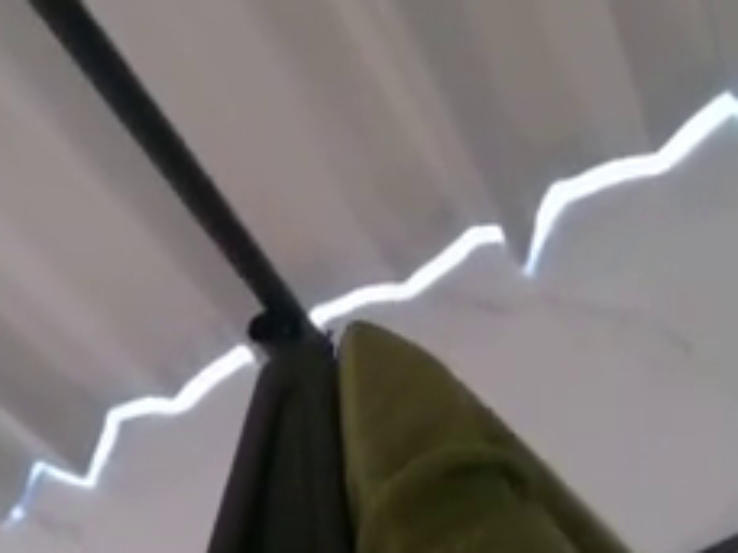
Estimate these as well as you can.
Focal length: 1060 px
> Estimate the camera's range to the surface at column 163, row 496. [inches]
63.6in
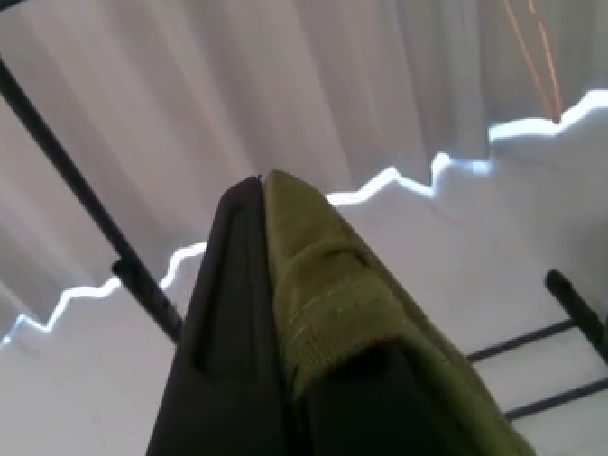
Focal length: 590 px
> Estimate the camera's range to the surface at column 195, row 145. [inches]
59.3in
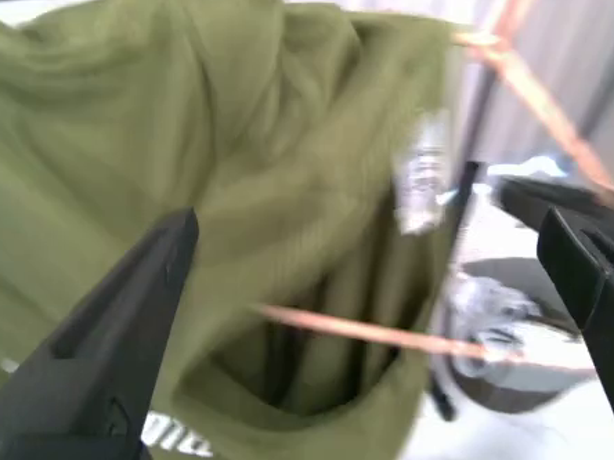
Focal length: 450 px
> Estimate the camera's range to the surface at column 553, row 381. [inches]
40.9in
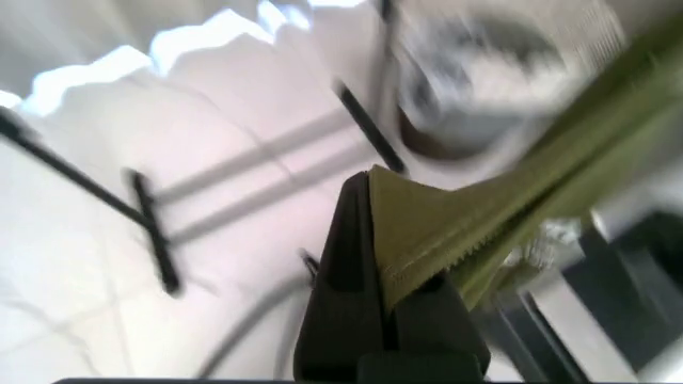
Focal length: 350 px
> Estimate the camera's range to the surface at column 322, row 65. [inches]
50.4in
